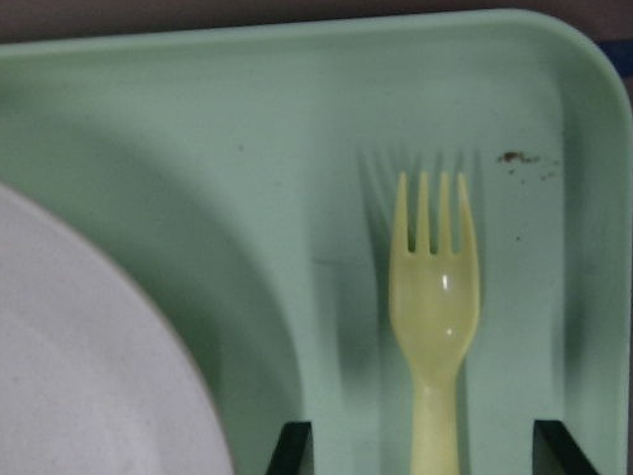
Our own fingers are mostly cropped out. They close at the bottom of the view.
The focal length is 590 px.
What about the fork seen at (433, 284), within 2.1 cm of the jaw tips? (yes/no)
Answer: no
